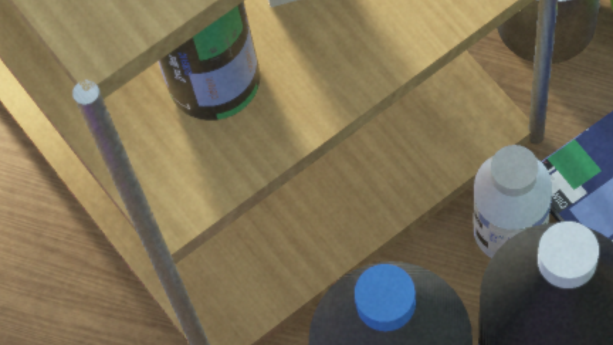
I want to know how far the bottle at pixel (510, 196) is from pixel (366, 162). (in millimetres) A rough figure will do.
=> About 137 mm.
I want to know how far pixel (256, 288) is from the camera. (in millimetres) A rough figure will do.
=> About 1224 mm.
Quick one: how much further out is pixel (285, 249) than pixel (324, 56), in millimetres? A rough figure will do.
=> About 193 mm.
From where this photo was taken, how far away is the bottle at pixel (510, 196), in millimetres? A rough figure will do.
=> About 1149 mm.
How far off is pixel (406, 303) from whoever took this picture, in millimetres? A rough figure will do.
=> About 902 mm.
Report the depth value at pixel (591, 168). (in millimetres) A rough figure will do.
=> About 1236 mm.
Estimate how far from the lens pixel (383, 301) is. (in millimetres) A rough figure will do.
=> About 904 mm.
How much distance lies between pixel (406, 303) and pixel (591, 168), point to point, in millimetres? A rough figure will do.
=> About 370 mm.
